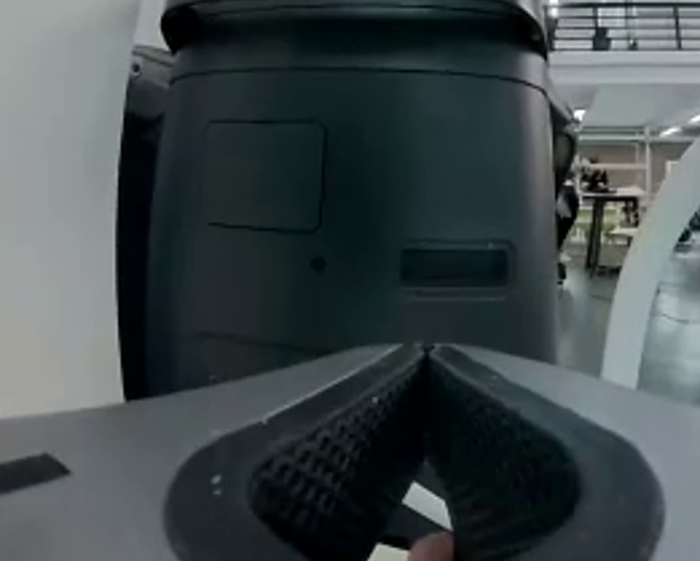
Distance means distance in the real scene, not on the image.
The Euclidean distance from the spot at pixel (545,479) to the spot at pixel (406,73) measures 40.9cm.
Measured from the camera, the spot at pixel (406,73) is 39.0cm away.
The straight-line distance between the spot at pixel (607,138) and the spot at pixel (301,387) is 645.2cm.
